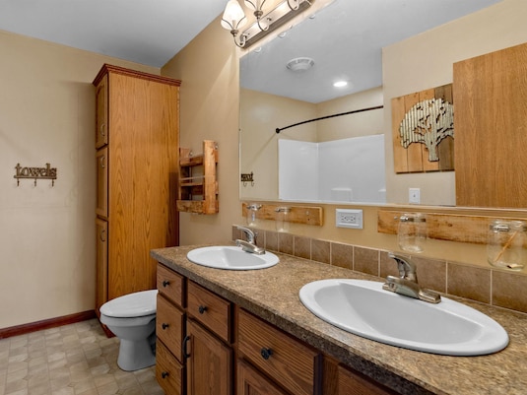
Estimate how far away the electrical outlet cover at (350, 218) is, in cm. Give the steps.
Edge pixels: (335, 218), (363, 218)
Physical span ≈ 12.2 cm
Span in pixels = 363 - 335 = 28 px
Focal length ≈ 300 px
Distance = focal length * physical span / span in pixels = 300 * 12.2 / 28 = 130.7 cm
